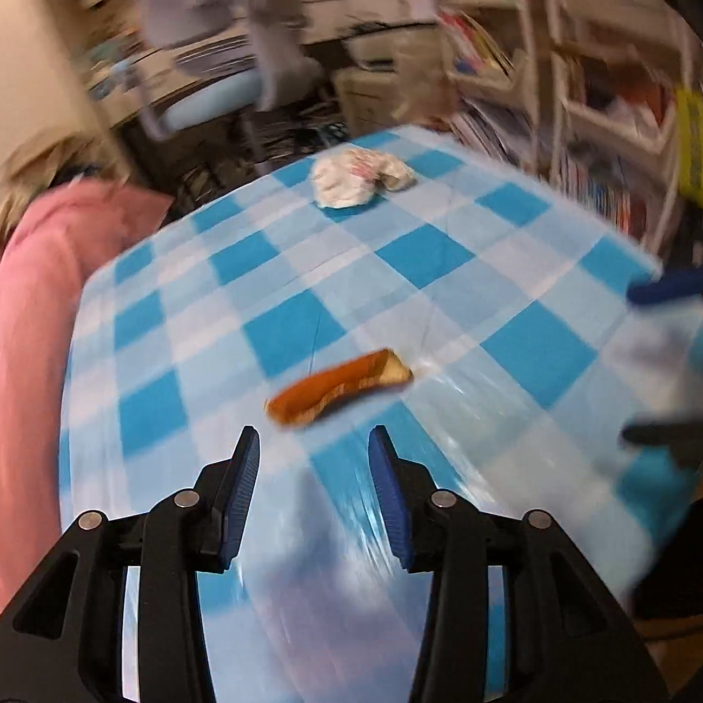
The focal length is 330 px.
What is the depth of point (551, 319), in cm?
16.5
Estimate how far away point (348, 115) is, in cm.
109.6
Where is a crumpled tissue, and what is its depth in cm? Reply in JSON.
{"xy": [360, 176], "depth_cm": 26.9}
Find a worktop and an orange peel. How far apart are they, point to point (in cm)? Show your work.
Worktop: at (519, 346), depth ~ 16.3 cm
Orange peel: at (338, 384), depth ~ 16.9 cm
Gap in the image plane ~ 10.6 cm
Depth gap = 16.9 - 16.3 = 0.6 cm
Straight-line distance = sqrt(gap in the image plane**2 + depth gap**2) = sqrt(10.6**2 + 0.6**2) = 10.6 cm
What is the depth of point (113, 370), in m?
0.24
